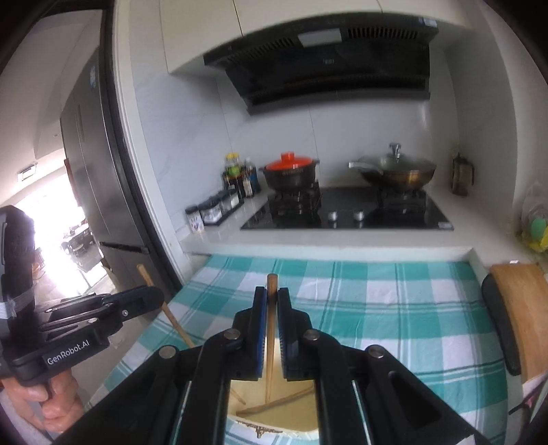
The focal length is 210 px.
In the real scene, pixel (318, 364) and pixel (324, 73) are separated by 95.9 cm, point to point.
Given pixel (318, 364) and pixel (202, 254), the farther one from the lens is pixel (202, 254).
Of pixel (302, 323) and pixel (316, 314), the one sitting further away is pixel (316, 314).
